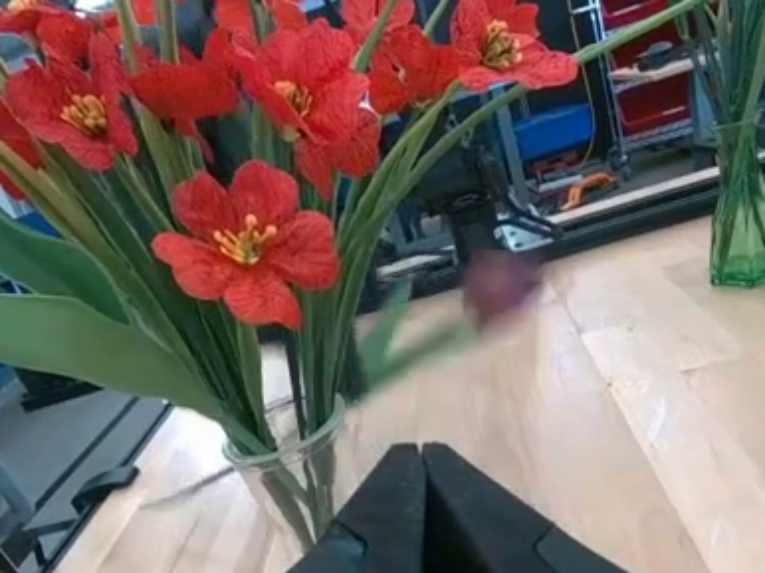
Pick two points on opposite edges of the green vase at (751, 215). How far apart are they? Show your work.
Actual size ≈ 12.6 cm
Edges: (751, 121), (751, 286)
Size in the image = 286 − 121 = 165 px
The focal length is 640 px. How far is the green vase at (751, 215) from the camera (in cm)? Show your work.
Depth = focal length × actual size ÷ size in the image = 640 × 12.6 ÷ 165 = 48.9 cm
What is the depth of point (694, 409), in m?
0.391
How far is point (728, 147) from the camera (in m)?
0.493
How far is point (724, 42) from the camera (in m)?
0.469
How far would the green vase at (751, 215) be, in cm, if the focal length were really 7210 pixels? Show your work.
Depth = focal length × actual size ÷ size in the image = 7210 × 12.6 ÷ 165 = 550.6 cm
